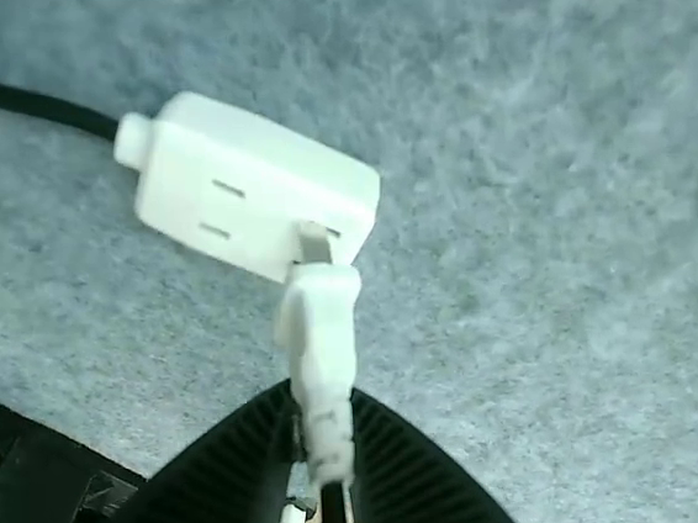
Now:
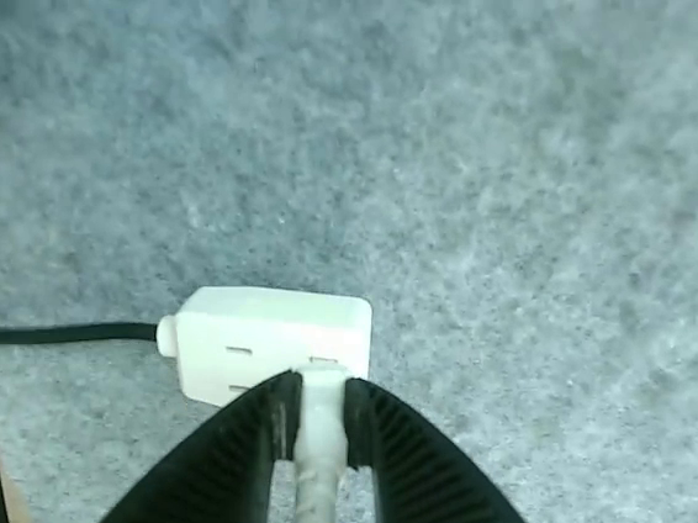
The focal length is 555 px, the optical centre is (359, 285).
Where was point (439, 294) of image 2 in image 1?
[473, 134]
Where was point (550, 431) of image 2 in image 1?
[571, 326]
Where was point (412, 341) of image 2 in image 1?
[428, 195]
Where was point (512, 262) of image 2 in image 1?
[579, 100]
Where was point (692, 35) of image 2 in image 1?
out of view
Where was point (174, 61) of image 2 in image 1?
out of view
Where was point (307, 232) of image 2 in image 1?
[311, 19]
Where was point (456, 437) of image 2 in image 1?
[460, 321]
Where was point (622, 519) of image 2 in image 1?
[624, 430]
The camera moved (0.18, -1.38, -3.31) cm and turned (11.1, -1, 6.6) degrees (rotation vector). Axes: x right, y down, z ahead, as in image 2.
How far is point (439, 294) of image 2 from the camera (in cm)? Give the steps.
In image 1: (473, 134)
Lens distortion: small
With the camera's turn undone = (473, 134) rotated by (-11.1, 1, -6.6) degrees = (467, 232)
Disparity in y = 232 - 294 = -62 px
Pixels from centre = 232 - 285 = -53 px
Depth = (focal length * move down - pixels from centre * move ahead) / disparity = (555 * (-1.38) - (-53) * (-3.31)) / (-62) = (-765.9 - 175.43) / (-62) = -941.33 / (-62) = 15.2 cm
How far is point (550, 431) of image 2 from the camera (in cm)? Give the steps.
In image 1: (571, 326)
Lens distortion: small
With the camera's turn undone = (571, 326) rotated by (-11.1, 1, -6.6) degrees = (598, 411)
Disparity in x = 598 - 550 = 48 px
Pixels from centre = 598 - 359 = 239 px
Depth = (focal length * move right - pixels from centre * move ahead) / disparity = (555 * 0.18 - 239 * (-3.31)) / 48 = (99.9 - (-791.09)) / 48 = 890.99 / 48 = 18.6 cm
